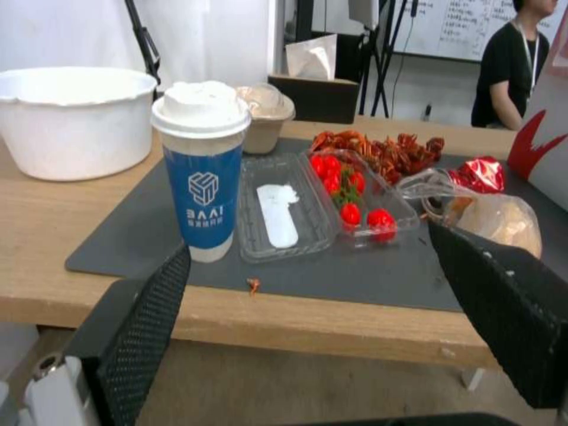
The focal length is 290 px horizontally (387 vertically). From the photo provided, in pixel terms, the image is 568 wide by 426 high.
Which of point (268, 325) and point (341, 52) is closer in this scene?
point (268, 325)

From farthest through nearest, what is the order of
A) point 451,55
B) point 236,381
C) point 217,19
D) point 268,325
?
point 451,55 → point 236,381 → point 217,19 → point 268,325

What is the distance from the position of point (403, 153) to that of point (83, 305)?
1.644ft

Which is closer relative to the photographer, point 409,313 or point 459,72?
point 409,313

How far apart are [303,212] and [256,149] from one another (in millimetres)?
190

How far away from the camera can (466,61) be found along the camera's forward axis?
98.30 inches

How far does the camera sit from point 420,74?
2.708 m

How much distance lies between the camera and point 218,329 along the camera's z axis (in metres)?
0.253

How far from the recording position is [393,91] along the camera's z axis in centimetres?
274.2

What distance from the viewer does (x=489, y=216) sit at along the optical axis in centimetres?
31.6

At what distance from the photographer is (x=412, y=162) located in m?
0.540

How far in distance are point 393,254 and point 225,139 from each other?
21.9 centimetres

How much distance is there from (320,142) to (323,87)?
0.779 ft

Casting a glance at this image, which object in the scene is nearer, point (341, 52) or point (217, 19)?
point (217, 19)

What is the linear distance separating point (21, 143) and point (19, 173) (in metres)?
0.064

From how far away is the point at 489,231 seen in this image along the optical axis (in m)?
0.309

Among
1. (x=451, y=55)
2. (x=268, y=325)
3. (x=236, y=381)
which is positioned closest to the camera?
(x=268, y=325)

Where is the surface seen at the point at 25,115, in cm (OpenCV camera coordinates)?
(-32.7, -9.6, 36.3)

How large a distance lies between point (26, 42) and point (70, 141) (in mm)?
671

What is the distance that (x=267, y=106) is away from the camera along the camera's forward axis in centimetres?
52.3

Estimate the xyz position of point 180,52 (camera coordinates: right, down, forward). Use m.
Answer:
(-0.288, -0.344, 0.808)

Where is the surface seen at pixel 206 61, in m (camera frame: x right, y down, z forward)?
(-0.215, -0.326, 0.808)

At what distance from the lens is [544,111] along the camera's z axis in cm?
49.9
